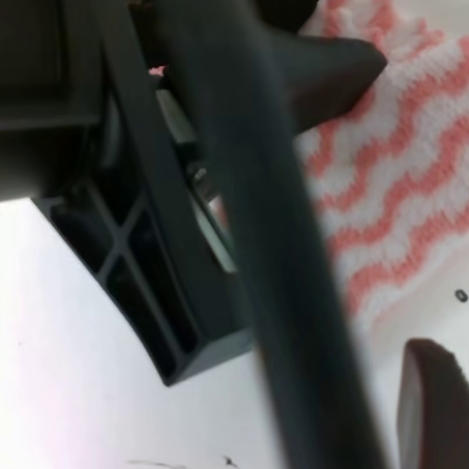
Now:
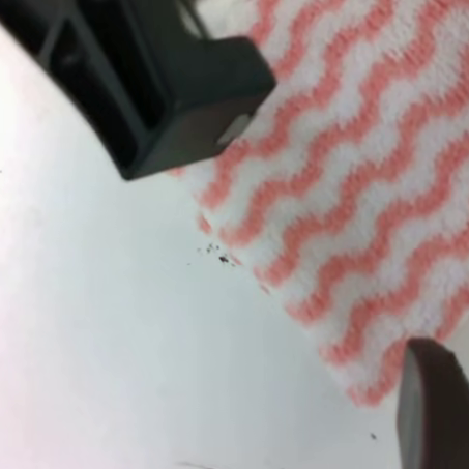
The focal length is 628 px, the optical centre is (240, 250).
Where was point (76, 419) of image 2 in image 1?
[29, 433]
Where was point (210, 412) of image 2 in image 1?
[154, 411]
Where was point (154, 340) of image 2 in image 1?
[97, 349]
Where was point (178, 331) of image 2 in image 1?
[118, 339]
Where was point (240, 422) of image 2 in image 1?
[182, 417]
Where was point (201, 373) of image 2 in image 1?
[143, 375]
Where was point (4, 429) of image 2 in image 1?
out of view
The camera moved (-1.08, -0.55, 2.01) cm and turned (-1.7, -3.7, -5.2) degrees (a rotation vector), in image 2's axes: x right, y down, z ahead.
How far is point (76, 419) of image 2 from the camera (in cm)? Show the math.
Same point in image 1: (29, 433)
Lens distortion: small
Corrected for the turn = (29, 433) rotated by (1.7, 3.7, 5.2) degrees = (60, 392)
Disparity in y = 392 − 419 = -27 px
Pixels from centre = 392 − 250 = 142 px
Depth = (focal length × move down − pixels from centre × move ahead) ÷ disparity = (628 × (-0.55) − 142 × 2.01) ÷ (-27) = (-345.4 − 285.42) ÷ (-27) = -630.82 ÷ (-27) = 23.4 cm
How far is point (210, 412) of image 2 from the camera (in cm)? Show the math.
Same point in image 1: (154, 411)
Lens distortion: small
Corrected for the turn = (154, 411) rotated by (1.7, 3.7, 5.2) degrees = (182, 384)
Disparity in x = 182 − 210 = -28 px
Pixels from centre = 182 − 240 = -58 px
Depth = (focal length × move right − pixels from centre × move ahead) ÷ disparity = (628 × (-1.08) − (-58) × 2.01) ÷ (-28) = (-678.24 − (-116.58)) ÷ (-28) = -561.66 ÷ (-28) = 20.1 cm
